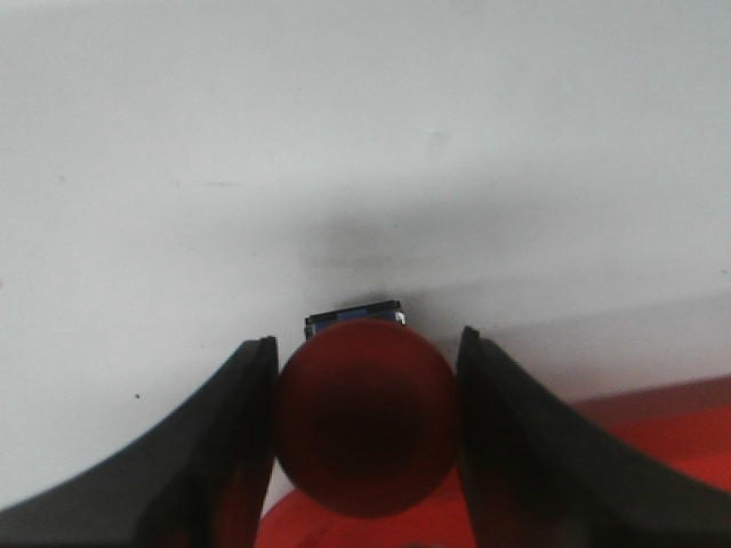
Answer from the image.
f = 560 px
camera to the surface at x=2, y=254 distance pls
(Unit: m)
0.205 m
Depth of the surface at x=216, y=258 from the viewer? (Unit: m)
0.208 m
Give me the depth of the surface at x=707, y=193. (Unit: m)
0.216 m
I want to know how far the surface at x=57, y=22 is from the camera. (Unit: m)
0.211 m
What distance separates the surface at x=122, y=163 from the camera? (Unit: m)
0.209 m
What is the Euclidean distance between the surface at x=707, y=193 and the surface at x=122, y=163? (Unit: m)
0.221 m
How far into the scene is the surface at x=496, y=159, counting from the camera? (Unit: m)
0.215 m
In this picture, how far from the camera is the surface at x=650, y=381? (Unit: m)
0.208 m
